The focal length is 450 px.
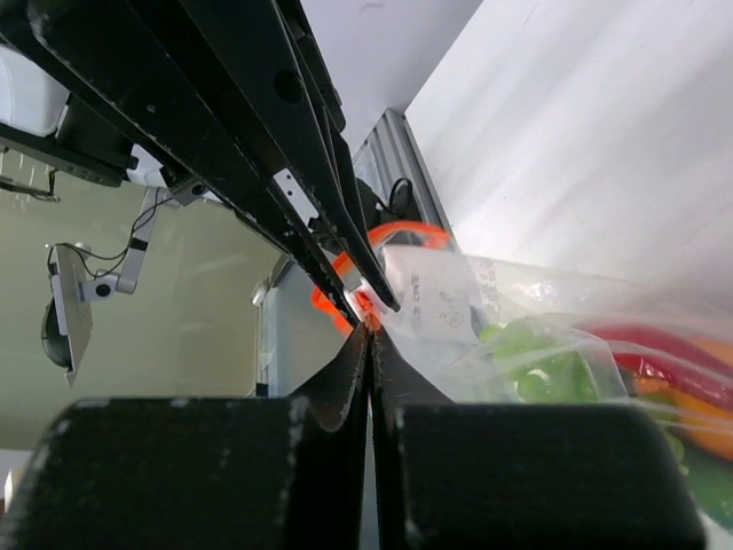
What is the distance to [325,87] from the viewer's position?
18.5 cm

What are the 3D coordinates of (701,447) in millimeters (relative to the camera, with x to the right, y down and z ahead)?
(188, 96, 252)

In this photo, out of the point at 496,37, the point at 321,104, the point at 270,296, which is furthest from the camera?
the point at 270,296

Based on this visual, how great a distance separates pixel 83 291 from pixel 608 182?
2.649 ft

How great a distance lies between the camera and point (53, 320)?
2.064ft

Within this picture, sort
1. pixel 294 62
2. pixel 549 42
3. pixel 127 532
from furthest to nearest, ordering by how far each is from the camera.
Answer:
pixel 549 42 → pixel 294 62 → pixel 127 532

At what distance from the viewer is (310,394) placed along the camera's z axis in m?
0.086

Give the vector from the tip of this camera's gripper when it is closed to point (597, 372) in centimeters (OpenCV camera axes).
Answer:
(14.2, 4.2, 12.9)

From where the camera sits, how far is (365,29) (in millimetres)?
682

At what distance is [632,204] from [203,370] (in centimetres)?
185.6

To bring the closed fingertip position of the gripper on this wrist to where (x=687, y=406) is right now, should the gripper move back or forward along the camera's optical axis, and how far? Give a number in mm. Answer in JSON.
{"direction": "forward", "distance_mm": 115}

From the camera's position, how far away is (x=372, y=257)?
0.167m

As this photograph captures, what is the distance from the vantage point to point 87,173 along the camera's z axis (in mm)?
430

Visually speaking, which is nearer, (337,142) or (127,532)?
(127,532)

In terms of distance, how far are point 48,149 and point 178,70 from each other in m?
0.376

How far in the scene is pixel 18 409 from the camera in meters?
1.625

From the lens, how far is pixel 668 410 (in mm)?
267

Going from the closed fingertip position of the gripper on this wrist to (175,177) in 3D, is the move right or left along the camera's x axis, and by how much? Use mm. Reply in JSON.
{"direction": "left", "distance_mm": 78}

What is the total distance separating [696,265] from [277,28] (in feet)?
1.005

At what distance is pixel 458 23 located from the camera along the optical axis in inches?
27.07

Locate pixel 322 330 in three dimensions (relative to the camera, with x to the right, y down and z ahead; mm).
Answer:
(-85, 89, 773)

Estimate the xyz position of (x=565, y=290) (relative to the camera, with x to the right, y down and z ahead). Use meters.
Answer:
(0.158, 0.010, 0.364)

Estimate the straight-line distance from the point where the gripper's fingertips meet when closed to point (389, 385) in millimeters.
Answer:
58

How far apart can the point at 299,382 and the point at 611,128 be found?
2.012 ft

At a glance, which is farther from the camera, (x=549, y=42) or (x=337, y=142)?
(x=549, y=42)

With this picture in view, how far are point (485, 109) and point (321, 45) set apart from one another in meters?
0.301

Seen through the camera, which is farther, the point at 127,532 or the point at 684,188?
the point at 684,188
